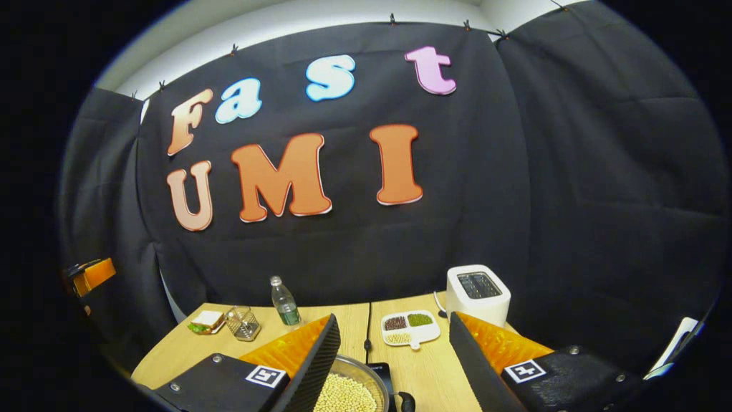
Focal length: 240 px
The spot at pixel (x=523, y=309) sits 0.74 m from the camera.
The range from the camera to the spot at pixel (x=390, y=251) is 0.78 m.
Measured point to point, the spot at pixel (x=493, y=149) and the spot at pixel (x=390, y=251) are 0.57 m apart.
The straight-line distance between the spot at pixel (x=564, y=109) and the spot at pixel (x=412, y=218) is 0.76 m.
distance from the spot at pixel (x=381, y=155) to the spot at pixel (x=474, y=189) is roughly 0.36 m
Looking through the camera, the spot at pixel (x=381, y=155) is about 0.74 m away.
